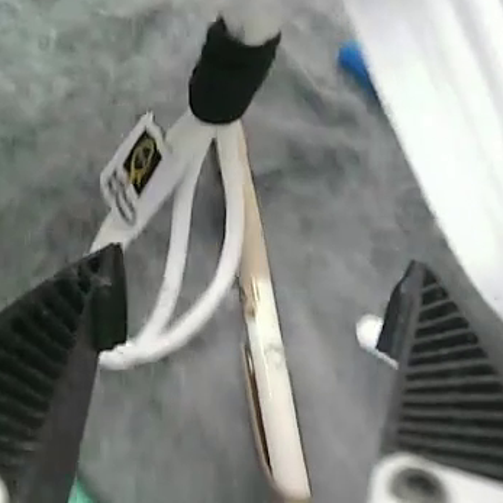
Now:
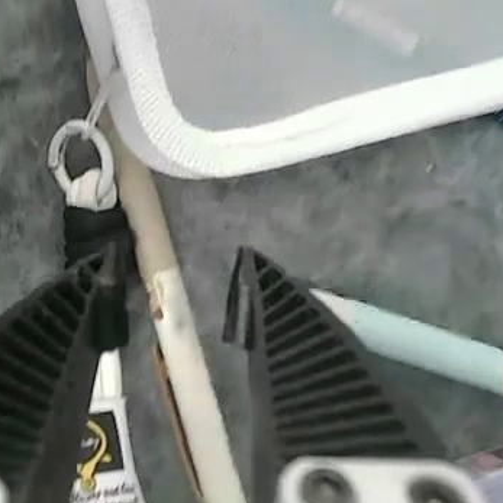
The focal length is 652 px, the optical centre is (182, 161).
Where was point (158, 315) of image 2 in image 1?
[249, 313]
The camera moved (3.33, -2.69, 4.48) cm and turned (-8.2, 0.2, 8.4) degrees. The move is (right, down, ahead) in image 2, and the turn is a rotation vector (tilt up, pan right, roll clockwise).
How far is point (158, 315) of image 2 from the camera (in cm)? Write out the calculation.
In image 1: (249, 313)
Lens distortion: small
Corrected for the turn = (249, 313) rotated by (8.2, -0.2, -8.4) degrees = (260, 207)
Shift in y = 207 - 315 = -108 px
Pixels from centre = 207 - 161 = 46 px
Depth = (focal length * move down - pixels from centre * move ahead) / shift = (652 * (-2.69) - 46 * 4.48) / (-108) = (-1753.88 - 206.08) / (-108) = -1959.96 / (-108) = 18.1 cm
